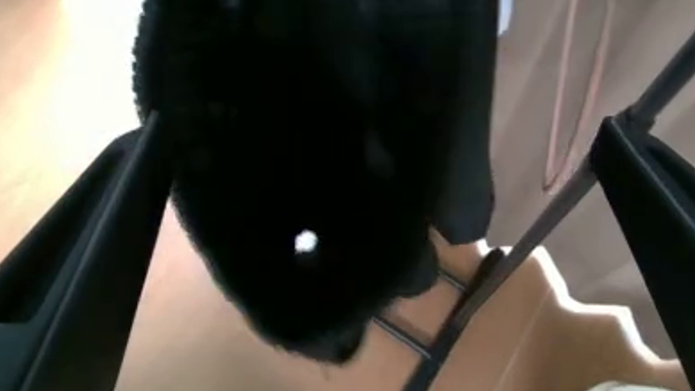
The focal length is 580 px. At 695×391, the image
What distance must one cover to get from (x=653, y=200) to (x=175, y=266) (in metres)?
1.272

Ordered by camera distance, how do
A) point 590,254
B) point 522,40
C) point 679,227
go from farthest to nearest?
point 590,254 → point 522,40 → point 679,227

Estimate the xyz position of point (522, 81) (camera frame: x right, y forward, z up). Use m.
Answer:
(0.288, 0.954, 0.191)

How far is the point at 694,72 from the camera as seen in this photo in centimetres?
41.0

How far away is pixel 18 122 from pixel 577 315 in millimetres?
1422

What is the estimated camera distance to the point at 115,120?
1446 millimetres

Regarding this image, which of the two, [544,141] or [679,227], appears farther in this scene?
[544,141]

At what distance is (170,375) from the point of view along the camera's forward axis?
3.973 ft

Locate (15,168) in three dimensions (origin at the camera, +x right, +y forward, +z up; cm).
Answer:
(-80.1, 137.3, 6.6)

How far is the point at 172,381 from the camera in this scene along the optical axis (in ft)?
3.958

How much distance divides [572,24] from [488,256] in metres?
0.679

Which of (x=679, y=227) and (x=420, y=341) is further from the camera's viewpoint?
(x=420, y=341)

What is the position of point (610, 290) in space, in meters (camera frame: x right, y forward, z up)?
(0.545, 1.223, -0.195)

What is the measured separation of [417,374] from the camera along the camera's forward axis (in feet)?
4.000

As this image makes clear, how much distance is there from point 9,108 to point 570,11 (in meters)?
1.337

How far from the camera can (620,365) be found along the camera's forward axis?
1.289 m

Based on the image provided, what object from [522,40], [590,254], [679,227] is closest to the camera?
[679,227]

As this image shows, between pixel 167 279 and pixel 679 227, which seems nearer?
pixel 679 227

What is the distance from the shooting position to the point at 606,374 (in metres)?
1.281

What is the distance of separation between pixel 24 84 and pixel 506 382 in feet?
4.521

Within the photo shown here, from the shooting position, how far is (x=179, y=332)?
1.245 meters

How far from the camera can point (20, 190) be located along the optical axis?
135.3cm
